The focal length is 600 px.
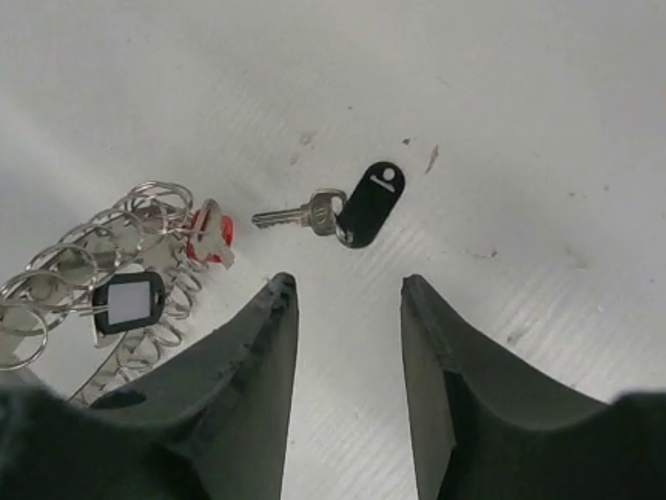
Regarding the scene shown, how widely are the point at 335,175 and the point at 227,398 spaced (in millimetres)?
247

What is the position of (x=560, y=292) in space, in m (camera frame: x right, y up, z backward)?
(0.111, -0.021, -0.291)

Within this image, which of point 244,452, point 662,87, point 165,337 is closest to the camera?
point 244,452

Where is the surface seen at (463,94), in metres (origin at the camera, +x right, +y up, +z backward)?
(0.067, 0.080, -0.301)

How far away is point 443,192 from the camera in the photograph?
30.3 cm

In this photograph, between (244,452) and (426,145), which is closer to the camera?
(244,452)

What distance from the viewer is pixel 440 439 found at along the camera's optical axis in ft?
0.279

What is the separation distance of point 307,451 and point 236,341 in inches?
9.28

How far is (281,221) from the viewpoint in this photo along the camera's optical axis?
0.322 metres

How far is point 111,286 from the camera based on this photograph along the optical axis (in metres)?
0.213

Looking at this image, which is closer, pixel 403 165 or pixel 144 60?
pixel 403 165

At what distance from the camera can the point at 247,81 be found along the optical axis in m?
0.327

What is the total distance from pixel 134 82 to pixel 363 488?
25.4 centimetres

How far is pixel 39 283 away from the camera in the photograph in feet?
0.632

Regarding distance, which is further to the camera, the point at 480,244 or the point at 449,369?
the point at 480,244

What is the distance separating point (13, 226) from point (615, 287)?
13.17 inches

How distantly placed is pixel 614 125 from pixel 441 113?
0.278 feet

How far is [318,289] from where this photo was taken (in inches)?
12.50

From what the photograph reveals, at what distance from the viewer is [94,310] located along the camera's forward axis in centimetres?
21.2

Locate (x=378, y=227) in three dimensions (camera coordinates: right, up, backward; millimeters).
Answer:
(24, 12, -309)

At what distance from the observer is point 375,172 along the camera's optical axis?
310mm

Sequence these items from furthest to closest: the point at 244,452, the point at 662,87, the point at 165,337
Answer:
the point at 165,337, the point at 662,87, the point at 244,452

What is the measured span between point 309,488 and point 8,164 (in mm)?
254
